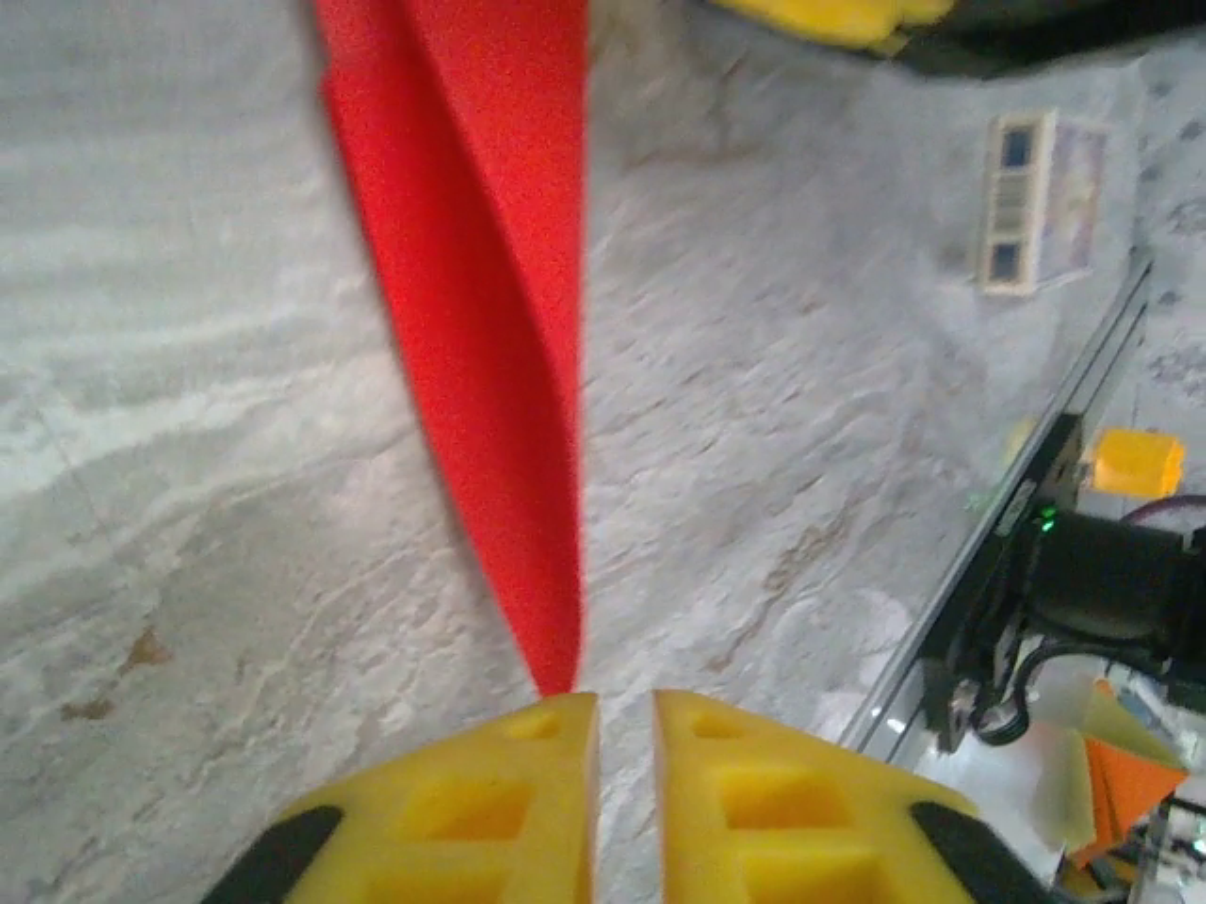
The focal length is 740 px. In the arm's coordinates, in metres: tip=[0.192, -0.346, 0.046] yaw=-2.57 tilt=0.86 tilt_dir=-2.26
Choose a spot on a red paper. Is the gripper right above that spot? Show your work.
Red paper: at (455, 98)
Going straight down, the gripper lands at: (453, 641)
Offset right in the picture: about 0.001 m
Offset up in the picture: about 0.079 m
Picture right, in the arm's axes = (cos(yaw), sin(yaw)) = (cos(-2.57), sin(-2.57)) = (-0.841, -0.541)
Picture up, in the arm's axes = (-sin(yaw), cos(yaw)) = (0.541, -0.841)
Move = offset right * picture right + offset up * picture up = 0.001 * (-0.841, -0.541) + 0.079 * (0.541, -0.841) = (0.042, -0.067) m
Goal = tip + move = (0.192, -0.346) + (0.042, -0.067) = (0.234, -0.413) m
Distance to move = sqrt(0.042^2 + (-0.067)^2) = 0.079 m
Lined up (within 0.02 m)? 0.079 >= 0.02, so no
